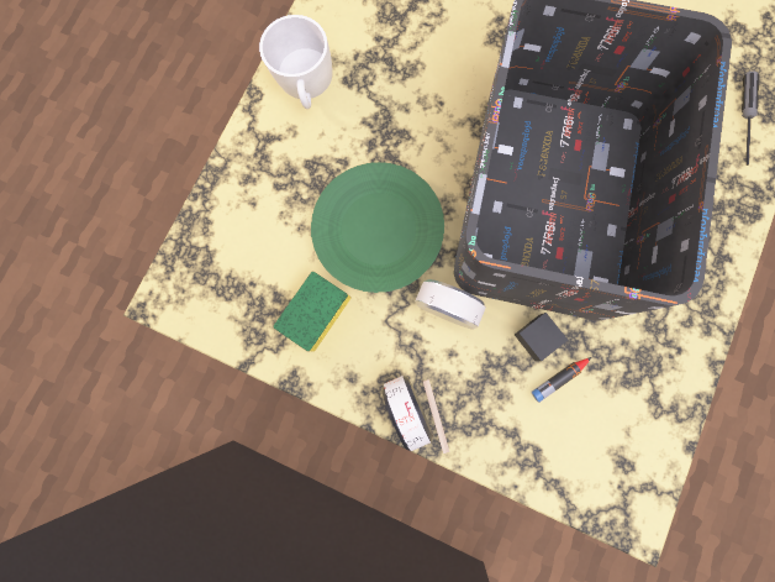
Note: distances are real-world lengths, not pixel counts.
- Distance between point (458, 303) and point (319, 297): 18.2 cm
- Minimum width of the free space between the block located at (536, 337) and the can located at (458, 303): 5.0 cm
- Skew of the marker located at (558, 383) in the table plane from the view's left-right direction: 33 degrees
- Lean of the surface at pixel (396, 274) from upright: 65 degrees
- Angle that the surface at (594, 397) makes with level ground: 0 degrees
